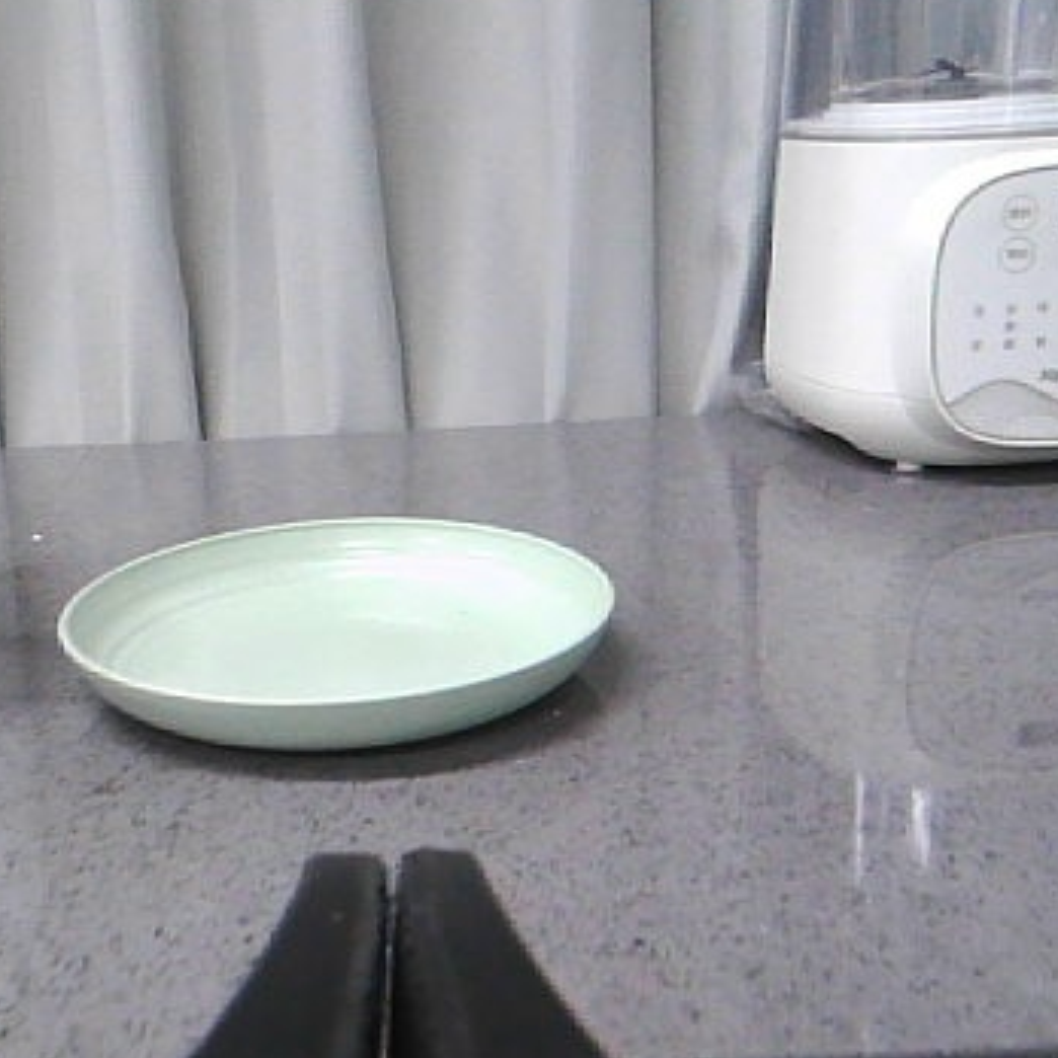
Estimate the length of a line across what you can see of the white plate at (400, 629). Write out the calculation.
Real span ≈ 18.6 cm
Endpoints: (69, 652), (609, 616)
Apparent span = √((609 - 69)² + (652 - 616)²) = 541 px
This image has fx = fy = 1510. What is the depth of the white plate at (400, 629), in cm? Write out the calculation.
Distance from the camera = focal length · real span / apparent span = 1510 · 18.6 / 541 = 51.9 cm
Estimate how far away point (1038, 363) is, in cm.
71.8
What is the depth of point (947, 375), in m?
0.719
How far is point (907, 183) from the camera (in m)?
0.712
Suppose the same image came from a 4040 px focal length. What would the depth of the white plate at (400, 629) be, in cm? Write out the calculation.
Distance from the camera = focal length · real span / apparent span = 4040 · 18.6 / 541 = 138.9 cm
